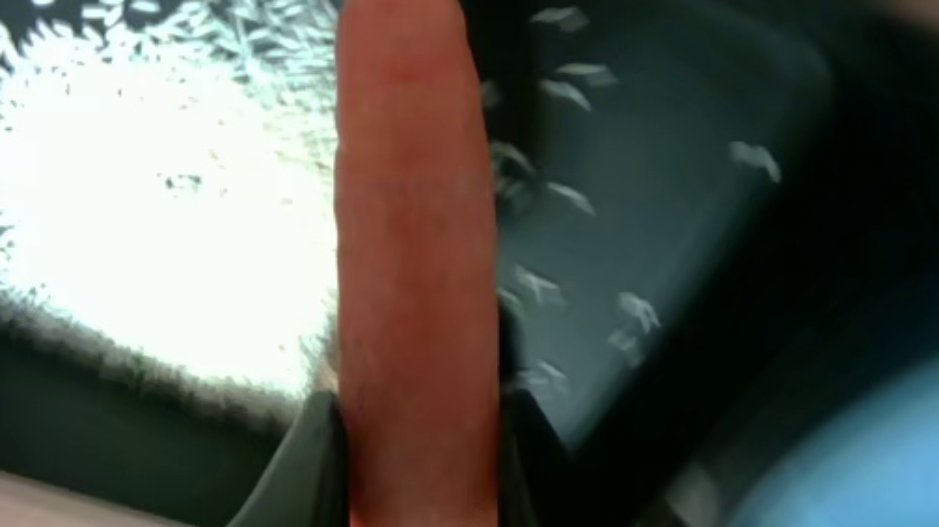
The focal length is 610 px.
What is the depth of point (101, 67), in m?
0.148
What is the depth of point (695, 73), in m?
0.141
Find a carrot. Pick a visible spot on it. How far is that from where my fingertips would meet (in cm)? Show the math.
Where the fingertips would meet: at (425, 423), depth ~ 9.5 cm
Carrot: at (416, 224), depth ~ 8.4 cm
Forward = object depth - fingertip depth = 8.4 - 9.5 = -1.1 cm
Right of the fingertips ~ -0.1 cm
Down from the fingertips ~ -3.2 cm
Total distance = sqrt(forward**2 + right**2 + down**2) = sqrt((-1.1)**2 + (-0.1)**2 + (-3.2)**2) = 3.4 cm
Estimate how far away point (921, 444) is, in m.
0.188
